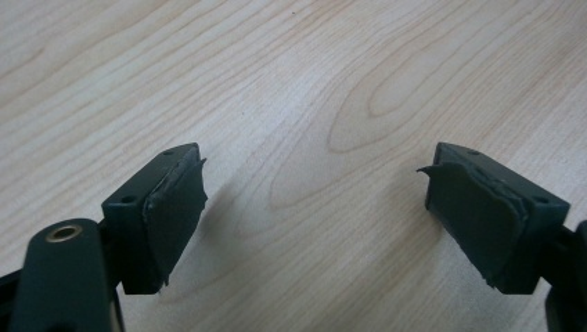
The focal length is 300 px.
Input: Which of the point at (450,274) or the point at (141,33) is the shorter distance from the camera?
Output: the point at (450,274)
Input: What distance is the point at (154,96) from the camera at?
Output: 0.125 m
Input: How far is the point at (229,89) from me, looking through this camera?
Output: 0.125 m
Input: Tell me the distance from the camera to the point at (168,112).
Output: 0.122 m
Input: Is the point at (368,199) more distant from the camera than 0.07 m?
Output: yes
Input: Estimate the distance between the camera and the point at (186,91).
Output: 0.125 m
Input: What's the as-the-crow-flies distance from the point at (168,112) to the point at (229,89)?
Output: 0.027 m
